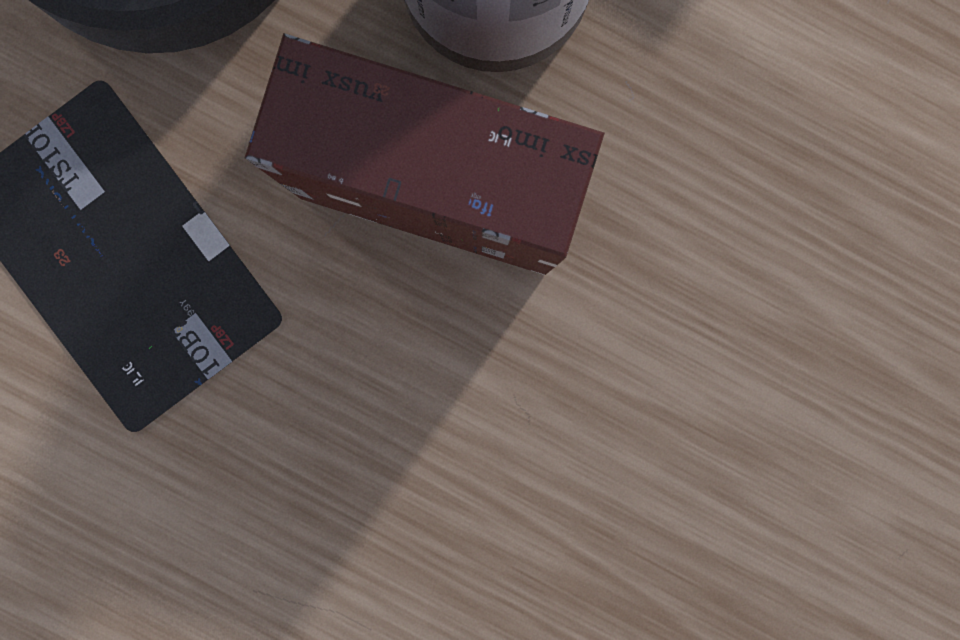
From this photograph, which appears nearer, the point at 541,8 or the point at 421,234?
the point at 541,8

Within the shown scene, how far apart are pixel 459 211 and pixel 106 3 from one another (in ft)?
0.39

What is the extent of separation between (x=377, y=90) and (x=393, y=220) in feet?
0.19

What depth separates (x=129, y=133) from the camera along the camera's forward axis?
35.7cm

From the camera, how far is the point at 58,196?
357 mm

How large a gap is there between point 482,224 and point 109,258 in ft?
0.44

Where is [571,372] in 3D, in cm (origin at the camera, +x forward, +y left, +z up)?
(35.7, -2.6, -1.5)

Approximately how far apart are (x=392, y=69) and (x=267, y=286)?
0.346 ft

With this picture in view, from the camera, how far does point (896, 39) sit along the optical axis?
14.09 inches

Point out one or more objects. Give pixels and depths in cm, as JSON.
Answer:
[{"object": "card", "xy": [123, 258], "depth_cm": 35.7}]

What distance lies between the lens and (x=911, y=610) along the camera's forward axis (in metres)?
0.36

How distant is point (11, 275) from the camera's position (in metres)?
0.36

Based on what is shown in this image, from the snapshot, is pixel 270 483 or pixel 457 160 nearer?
pixel 457 160

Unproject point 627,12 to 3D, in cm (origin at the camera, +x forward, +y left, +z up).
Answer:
(35.8, -4.1, 8.6)

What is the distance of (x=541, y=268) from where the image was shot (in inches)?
13.07

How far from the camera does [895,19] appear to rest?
1.174ft

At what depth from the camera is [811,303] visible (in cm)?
35.7

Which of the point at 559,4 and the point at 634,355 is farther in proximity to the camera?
the point at 634,355
